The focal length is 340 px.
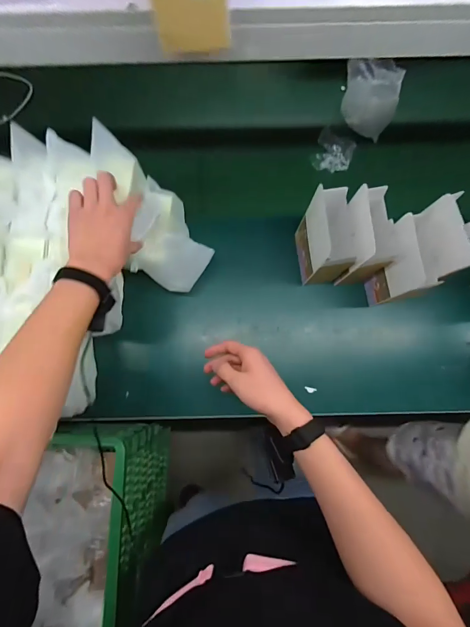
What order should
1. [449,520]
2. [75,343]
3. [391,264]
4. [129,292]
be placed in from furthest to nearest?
[449,520]
[129,292]
[391,264]
[75,343]

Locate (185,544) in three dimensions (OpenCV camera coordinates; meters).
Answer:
(-0.089, 0.417, 0.615)

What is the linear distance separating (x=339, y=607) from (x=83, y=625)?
84.5 centimetres

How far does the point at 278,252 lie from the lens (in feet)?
2.410

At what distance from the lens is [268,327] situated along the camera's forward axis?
734 mm

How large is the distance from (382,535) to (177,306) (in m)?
0.531

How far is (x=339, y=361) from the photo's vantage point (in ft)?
2.535

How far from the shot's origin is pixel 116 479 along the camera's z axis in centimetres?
61.0

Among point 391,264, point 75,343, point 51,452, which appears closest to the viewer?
point 75,343

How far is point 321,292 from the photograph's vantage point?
745 mm

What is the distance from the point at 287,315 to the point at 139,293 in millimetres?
321

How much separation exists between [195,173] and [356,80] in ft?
1.415

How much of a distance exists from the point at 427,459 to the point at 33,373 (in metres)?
0.879

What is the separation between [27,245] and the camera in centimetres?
54.7

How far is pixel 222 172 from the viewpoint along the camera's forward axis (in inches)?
28.70

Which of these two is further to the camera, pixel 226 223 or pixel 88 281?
pixel 226 223

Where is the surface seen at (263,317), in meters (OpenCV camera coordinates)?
(0.062, 0.009, 0.734)

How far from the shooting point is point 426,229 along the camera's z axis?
0.576 meters

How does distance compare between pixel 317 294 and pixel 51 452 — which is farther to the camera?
pixel 51 452

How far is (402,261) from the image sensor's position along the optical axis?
1.869 feet

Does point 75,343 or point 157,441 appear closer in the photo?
point 75,343

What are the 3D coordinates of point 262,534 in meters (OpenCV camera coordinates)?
(0.051, 0.409, 0.630)

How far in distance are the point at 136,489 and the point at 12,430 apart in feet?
1.705
